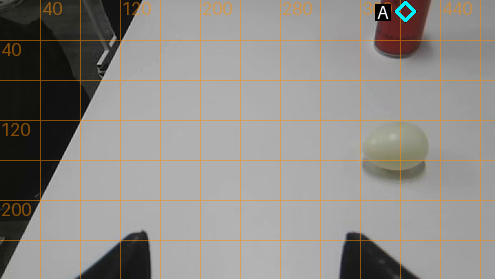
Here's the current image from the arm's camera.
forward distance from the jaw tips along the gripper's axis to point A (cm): 37.1
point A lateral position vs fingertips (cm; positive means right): +18.3
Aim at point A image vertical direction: up
